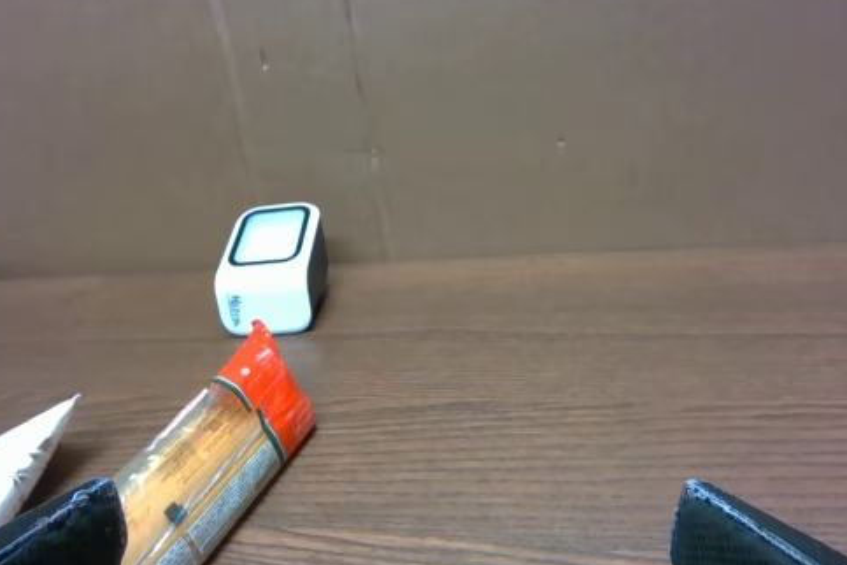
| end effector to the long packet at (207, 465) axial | 7 inches |
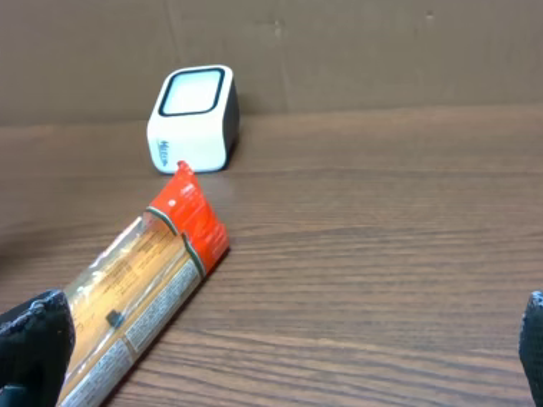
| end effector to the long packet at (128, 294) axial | 6 inches |
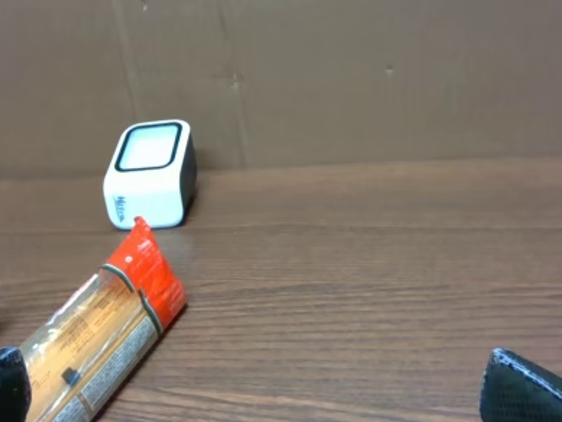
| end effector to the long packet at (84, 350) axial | 6 inches |
